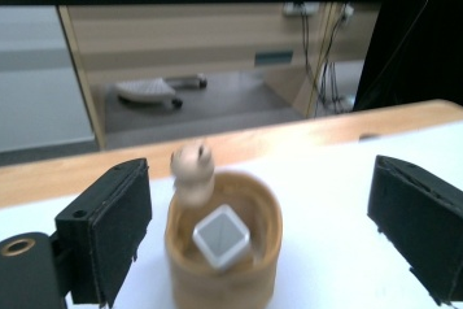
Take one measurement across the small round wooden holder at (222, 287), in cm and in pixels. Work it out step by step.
Real span ≈ 6.0 cm
Edges: (165, 242), (280, 242)
Apparent span = 280 - 165 = 115 px
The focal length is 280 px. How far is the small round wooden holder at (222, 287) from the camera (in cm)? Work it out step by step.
Depth = focal length × real span / apparent span = 280 × 6.0 / 115 = 14.6 cm
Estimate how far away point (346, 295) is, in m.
0.20
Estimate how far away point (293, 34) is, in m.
1.38
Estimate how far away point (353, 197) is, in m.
0.29
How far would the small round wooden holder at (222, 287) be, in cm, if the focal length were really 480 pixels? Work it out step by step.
Depth = focal length × real span / apparent span = 480 × 6.0 / 115 = 25.0 cm
